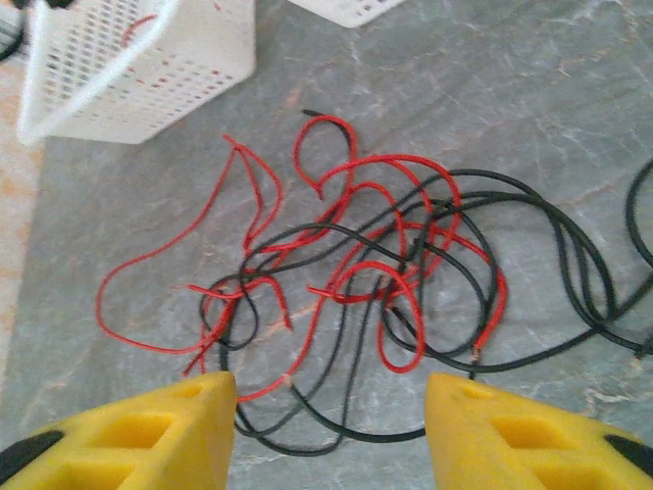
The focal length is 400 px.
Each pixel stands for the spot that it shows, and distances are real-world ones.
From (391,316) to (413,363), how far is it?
43mm

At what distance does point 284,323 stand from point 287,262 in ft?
0.14

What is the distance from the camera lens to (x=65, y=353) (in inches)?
18.43

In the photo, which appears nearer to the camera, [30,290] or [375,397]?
[375,397]

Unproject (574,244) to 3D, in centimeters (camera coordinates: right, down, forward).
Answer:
(11.5, 0.1, 18.6)

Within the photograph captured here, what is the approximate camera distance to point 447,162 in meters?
0.23

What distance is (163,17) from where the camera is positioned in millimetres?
249

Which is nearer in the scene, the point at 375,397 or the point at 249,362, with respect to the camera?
the point at 375,397

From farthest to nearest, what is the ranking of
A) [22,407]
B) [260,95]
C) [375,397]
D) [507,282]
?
[22,407], [260,95], [375,397], [507,282]

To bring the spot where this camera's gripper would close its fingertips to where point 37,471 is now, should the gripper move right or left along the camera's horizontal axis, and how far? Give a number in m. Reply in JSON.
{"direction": "left", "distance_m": 0.041}

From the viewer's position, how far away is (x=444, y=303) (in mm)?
218

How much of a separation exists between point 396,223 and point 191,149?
9.83 inches

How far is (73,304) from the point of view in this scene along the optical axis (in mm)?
479

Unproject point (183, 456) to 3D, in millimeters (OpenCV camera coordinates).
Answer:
(-23, 34, 63)

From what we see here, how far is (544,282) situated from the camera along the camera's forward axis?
19.1cm

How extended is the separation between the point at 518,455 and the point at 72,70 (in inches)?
20.68

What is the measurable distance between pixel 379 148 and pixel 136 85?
0.21 metres

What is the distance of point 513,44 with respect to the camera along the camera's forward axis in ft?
0.73

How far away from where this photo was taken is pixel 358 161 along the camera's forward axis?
0.25m

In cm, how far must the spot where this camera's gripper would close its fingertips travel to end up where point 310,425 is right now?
18.0

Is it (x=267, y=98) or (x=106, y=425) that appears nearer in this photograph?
(x=106, y=425)

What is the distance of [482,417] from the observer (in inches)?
2.73

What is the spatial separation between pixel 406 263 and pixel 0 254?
0.72 meters

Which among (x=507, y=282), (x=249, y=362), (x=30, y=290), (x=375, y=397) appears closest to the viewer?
(x=507, y=282)

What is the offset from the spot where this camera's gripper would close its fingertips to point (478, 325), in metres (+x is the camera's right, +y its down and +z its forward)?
(0.074, 0.007, 0.108)

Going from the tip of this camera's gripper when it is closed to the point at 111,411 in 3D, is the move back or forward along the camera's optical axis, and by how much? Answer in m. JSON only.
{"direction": "back", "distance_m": 0.023}

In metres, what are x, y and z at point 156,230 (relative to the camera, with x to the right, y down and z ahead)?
(-0.176, -0.012, 0.402)
